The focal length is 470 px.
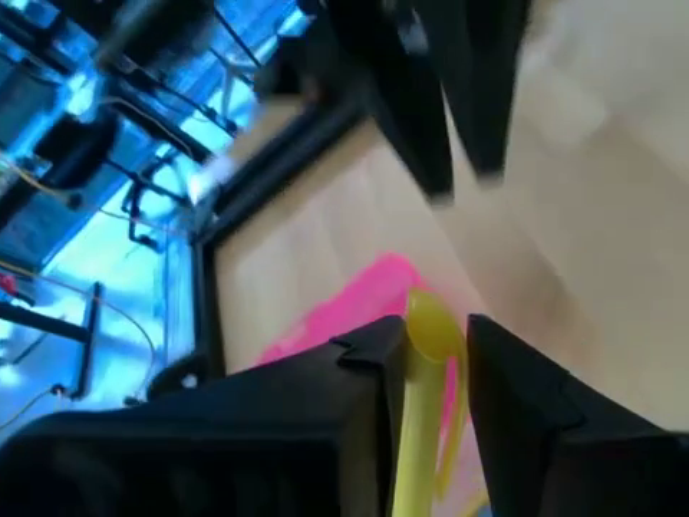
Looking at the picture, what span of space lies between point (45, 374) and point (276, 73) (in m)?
2.829

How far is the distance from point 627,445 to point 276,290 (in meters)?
0.416

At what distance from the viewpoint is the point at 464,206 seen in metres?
0.353

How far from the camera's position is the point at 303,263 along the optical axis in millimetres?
446

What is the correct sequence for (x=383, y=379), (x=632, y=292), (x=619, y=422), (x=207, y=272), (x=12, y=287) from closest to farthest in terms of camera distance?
(x=619, y=422) < (x=383, y=379) < (x=632, y=292) < (x=207, y=272) < (x=12, y=287)

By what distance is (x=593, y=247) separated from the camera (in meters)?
0.274

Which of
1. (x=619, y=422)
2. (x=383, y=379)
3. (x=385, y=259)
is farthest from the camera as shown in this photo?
(x=385, y=259)

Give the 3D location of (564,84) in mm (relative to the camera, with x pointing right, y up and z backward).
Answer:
(169, 134, -345)

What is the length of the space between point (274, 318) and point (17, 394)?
111.74 inches

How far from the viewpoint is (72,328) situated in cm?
249.4

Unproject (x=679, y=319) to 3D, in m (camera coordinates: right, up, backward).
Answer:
(0.175, -0.032, -0.228)

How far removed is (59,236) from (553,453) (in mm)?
3341

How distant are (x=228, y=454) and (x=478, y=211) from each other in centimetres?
32.9

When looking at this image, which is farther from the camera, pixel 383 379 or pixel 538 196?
pixel 538 196

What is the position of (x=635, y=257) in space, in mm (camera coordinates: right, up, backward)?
(168, 0, -256)

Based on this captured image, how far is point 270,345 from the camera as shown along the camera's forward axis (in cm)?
41.3

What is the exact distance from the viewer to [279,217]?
509mm

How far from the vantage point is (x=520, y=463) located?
7.3 cm

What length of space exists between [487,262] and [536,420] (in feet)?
0.861

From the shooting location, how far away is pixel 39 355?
2.670 meters

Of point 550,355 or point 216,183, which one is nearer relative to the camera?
point 550,355

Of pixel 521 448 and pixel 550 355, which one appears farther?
pixel 550 355

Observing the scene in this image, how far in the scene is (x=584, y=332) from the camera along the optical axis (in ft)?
0.839
